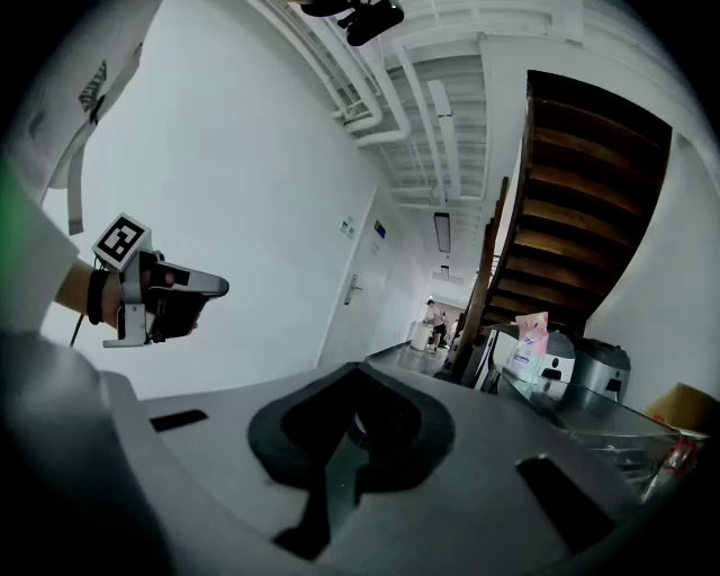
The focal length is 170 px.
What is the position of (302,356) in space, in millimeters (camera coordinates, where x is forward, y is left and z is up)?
(1378, 504, -648)

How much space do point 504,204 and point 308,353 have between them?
2378 mm

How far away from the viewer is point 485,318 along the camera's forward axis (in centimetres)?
179.5

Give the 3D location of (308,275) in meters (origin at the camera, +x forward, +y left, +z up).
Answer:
(1.262, 0.386, 0.057)

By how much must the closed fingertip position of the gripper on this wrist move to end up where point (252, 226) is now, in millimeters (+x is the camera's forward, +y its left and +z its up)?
(727, 592, 366)

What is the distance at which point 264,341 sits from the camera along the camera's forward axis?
1046 mm

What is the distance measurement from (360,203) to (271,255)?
1.011 m

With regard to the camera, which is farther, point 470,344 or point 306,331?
point 470,344

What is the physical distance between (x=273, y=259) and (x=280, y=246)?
0.090 m

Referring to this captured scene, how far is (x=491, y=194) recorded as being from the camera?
4.494 ft

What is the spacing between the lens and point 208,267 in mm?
687

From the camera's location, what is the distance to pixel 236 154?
636mm

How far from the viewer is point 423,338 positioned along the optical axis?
14.760 ft

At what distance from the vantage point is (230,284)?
798 millimetres

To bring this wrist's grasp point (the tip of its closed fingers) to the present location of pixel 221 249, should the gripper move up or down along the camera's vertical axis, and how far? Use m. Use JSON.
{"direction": "up", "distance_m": 0.224}

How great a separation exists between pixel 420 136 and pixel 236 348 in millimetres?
2305

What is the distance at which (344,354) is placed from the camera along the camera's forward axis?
1.963m

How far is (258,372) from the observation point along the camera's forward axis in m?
1.031

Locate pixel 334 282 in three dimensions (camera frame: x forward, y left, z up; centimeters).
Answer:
(153.0, 22.5, -0.4)

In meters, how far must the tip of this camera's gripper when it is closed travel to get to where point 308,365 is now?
1.614

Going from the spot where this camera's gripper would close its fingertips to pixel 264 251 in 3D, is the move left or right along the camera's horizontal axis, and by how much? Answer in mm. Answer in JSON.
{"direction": "left", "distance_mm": 561}

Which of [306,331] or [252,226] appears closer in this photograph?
[252,226]

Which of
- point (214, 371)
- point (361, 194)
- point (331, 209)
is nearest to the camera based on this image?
point (214, 371)

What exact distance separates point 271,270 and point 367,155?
1.426 meters

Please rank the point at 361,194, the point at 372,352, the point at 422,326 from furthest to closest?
the point at 422,326
the point at 372,352
the point at 361,194

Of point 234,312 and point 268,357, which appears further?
point 268,357

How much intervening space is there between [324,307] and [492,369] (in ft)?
4.205
